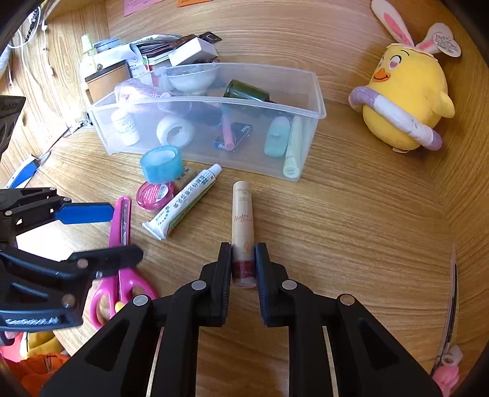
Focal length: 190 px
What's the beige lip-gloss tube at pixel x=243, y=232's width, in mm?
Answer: 15 mm.
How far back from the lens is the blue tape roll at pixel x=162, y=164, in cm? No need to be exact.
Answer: 14 cm.
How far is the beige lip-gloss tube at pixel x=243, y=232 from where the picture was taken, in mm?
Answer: 125 mm.
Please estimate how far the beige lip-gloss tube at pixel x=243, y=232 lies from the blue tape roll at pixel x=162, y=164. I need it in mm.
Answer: 86 mm.
